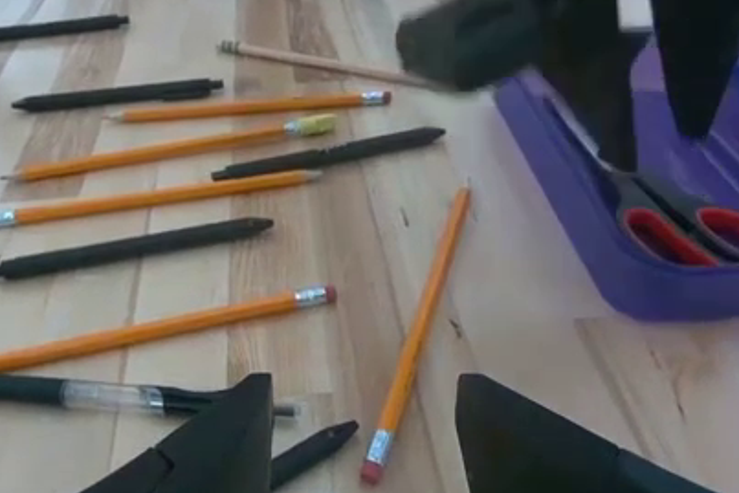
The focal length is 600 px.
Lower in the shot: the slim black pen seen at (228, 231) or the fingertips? the fingertips
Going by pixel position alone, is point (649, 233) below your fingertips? no
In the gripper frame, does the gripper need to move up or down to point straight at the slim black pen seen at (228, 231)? down
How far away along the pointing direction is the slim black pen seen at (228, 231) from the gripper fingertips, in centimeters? 20.0cm
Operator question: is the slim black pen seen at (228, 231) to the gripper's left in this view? yes
